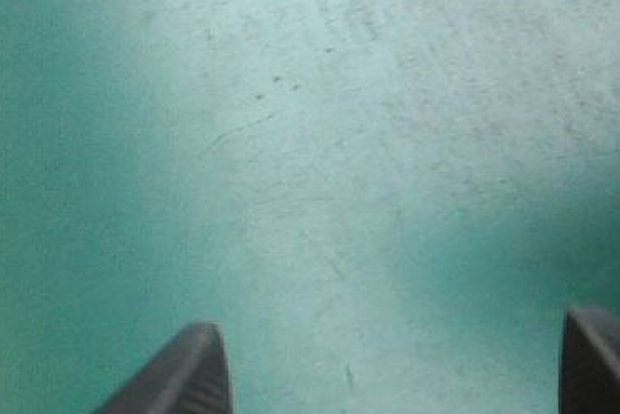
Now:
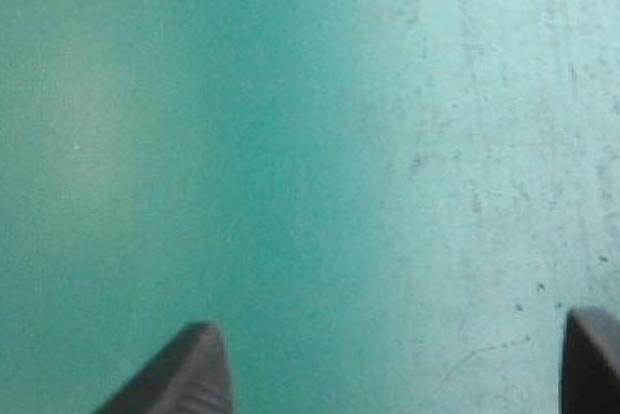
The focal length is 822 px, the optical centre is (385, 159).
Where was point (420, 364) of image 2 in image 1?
[173, 154]
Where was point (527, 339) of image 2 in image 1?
[270, 117]
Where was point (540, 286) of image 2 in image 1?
[277, 78]
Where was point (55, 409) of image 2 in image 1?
out of view
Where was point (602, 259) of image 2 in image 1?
[328, 50]
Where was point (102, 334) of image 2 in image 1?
out of view
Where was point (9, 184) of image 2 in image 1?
out of view
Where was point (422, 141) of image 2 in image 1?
[152, 2]
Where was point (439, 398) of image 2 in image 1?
[194, 173]
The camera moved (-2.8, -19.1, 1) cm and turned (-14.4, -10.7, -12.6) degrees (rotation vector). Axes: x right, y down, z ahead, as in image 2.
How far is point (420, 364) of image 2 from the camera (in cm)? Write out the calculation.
Match in image 1: (173, 154)
Lens distortion: small
Without the rotation = (173, 154) rotated by (14.4, 10.7, 12.6) degrees = (355, -83)
Shift in y = -83 - 364 = -447 px
Pixels from centre = -83 - 159 = -242 px
Depth = (focal length * move down - pixels from centre * move ahead) / shift = (822 * (-19.1) - (-242) * 1) / (-447) = (-15700.2 - (-242)) / (-447) = -15458.2 / (-447) = 34.6 cm
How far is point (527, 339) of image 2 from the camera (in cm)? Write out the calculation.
Match in image 1: (270, 117)
Lens distortion: small
Without the rotation = (270, 117) rotated by (14.4, 10.7, 12.6) degrees = (458, -104)
Shift in y = -104 - 339 = -443 px
Pixels from centre = -104 - 159 = -263 px
Depth = (focal length * move down - pixels from centre * move ahead) / shift = (822 * (-19.1) - (-263) * 1) / (-443) = (-15700.2 - (-263)) / (-443) = -15437.2 / (-443) = 34.8 cm
